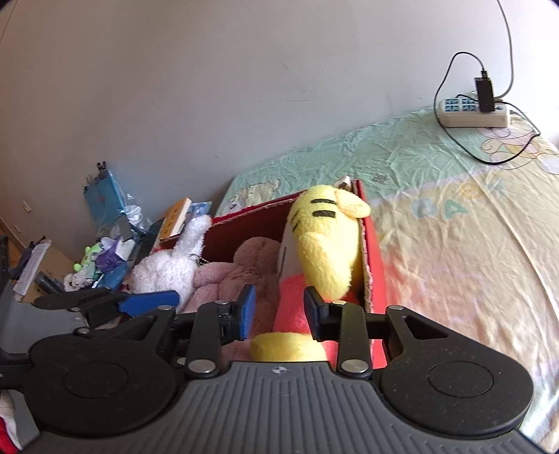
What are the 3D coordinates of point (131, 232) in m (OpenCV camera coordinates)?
(-0.479, 0.018, 0.739)

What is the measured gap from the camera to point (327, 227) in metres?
0.178

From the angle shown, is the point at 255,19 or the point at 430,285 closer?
the point at 430,285

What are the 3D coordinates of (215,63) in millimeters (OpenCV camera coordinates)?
(-160, -399, 534)

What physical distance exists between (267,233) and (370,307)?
18.0 centimetres

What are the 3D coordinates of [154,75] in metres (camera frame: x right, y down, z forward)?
(-0.342, -0.408, 0.557)

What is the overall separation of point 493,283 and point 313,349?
0.228m

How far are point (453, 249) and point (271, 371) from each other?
1.000ft

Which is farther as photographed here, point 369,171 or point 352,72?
point 352,72

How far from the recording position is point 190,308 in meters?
0.214

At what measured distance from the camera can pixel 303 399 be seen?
4.6 cm

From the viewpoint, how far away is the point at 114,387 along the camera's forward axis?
0.041 m

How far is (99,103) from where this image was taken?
0.612 meters

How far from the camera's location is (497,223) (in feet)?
0.836

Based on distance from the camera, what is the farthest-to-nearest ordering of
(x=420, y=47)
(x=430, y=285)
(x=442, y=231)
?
1. (x=420, y=47)
2. (x=442, y=231)
3. (x=430, y=285)

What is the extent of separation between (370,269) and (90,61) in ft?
2.955

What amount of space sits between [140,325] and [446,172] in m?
0.451

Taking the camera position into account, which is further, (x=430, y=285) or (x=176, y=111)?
(x=176, y=111)

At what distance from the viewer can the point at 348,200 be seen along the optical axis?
198 mm

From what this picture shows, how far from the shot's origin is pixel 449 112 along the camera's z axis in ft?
1.378

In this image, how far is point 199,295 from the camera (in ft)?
0.728

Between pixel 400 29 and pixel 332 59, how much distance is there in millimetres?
186

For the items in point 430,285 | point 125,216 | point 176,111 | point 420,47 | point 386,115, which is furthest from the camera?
point 125,216
